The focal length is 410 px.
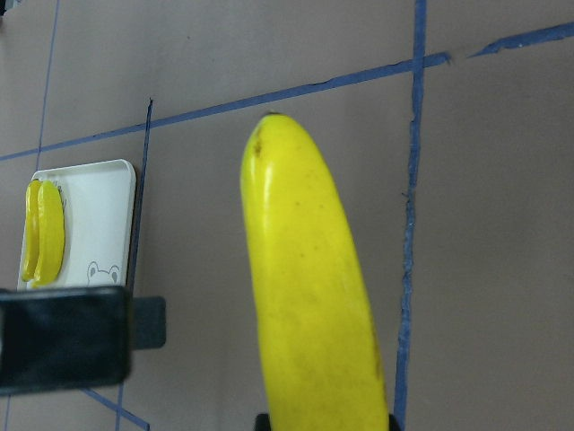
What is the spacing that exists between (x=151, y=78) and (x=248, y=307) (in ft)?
1.244

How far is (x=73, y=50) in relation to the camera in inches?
31.42

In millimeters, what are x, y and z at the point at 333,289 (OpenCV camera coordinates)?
(14, 23, 128)

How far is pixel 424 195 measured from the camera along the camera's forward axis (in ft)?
1.082

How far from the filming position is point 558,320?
0.266m

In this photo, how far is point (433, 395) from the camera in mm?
309

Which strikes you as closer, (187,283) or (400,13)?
(400,13)

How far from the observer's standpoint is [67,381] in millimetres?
110

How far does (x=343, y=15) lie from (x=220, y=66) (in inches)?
6.98

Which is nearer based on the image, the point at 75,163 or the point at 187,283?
the point at 187,283

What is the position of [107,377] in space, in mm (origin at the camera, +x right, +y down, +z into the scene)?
(-49, 44, 111)

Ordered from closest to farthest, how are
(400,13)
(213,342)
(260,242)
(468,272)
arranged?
1. (260,242)
2. (468,272)
3. (400,13)
4. (213,342)

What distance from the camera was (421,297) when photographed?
32.3cm

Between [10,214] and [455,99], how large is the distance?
0.970m

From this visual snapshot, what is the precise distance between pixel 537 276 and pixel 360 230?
13.8 centimetres

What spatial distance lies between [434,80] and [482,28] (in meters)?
0.049

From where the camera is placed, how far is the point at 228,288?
46.1 centimetres

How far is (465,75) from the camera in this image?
320 millimetres

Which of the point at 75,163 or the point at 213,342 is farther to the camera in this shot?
the point at 75,163

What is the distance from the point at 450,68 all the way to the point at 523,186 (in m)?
0.110

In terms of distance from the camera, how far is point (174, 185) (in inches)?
21.45

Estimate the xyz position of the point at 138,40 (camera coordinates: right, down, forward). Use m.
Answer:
(-0.233, -0.269, 0.644)

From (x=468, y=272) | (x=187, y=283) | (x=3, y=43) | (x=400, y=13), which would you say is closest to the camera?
(x=468, y=272)
